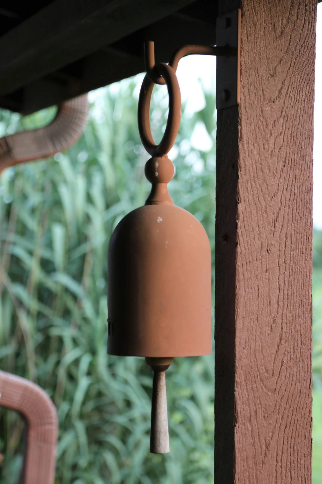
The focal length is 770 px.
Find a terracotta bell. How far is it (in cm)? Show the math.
Pixel: (159, 270)
Endpoints: (159, 64), (159, 450)
Span in the image = 450 - 64 = 386 px
Actual span ≈ 53.8 cm
Distance from the camera = focal length × actual span / span in the image = 770 × 53.8 / 386 = 107.3 cm
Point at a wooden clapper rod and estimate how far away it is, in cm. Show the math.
Pixel: (159, 406)
Endpoints: (159, 358), (159, 452)
Span in the image = 452 - 358 = 94 px
Actual span ≈ 13.4 cm
Distance from the camera = focal length × actual span / span in the image = 770 × 13.4 / 94 = 109.8 cm
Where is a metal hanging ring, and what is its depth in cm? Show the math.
Pixel: (171, 115)
Endpoints: (155, 155), (163, 63)
Span in the image = √((163 - 155)² + (155 - 63)²) = 92 px
Actual span ≈ 13.1 cm
Distance from the camera = focal length × actual span / span in the image = 770 × 13.1 / 92 = 109.6 cm
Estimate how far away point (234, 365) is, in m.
1.082
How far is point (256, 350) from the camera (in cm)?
111.2
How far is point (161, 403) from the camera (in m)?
1.104
